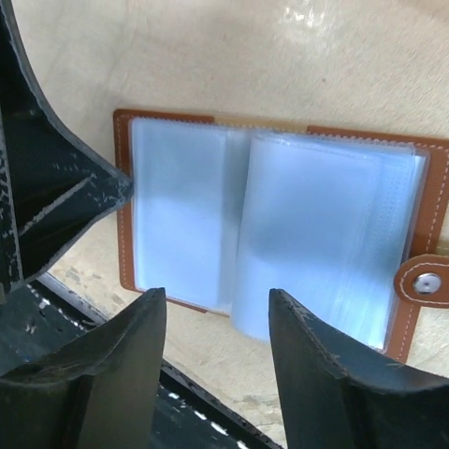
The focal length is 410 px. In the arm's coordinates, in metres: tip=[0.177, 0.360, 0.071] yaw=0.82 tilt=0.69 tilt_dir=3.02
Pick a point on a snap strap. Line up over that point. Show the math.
Snap strap: pixel (439, 277)
Going straight down, the gripper lands at: (262, 260)
Offset right in the image ≈ 0.074 m
Offset up in the image ≈ 0.002 m
Image right, in the arm's axes = (cos(yaw), sin(yaw)) = (cos(0.82), sin(0.82)) = (0.682, 0.731)
Image up, in the arm's axes = (-sin(yaw), cos(yaw)) = (-0.731, 0.682)
Move = offset right × image right + offset up × image up = 0.074 × (0.682, 0.731) + 0.002 × (-0.731, 0.682) = (0.049, 0.055) m
Target = tip + move = (0.177, 0.360) + (0.049, 0.055) = (0.226, 0.415) m
Distance to move = √(0.049² + 0.055²) = 0.074 m
Lined up to begin with (within 0.02 m)? 0.074 ≥ 0.02, so no
